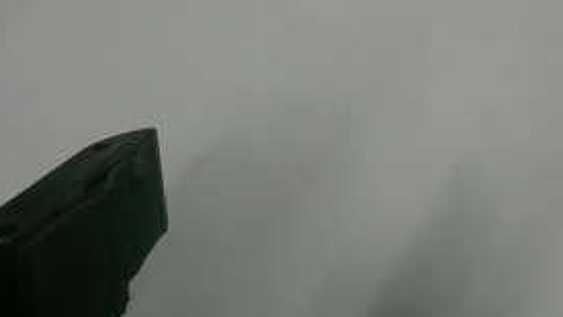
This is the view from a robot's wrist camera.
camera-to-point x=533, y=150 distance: 0.167 m
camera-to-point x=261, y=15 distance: 0.212 m
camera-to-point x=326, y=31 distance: 0.204 m
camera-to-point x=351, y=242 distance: 0.160 m
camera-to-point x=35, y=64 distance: 0.212 m
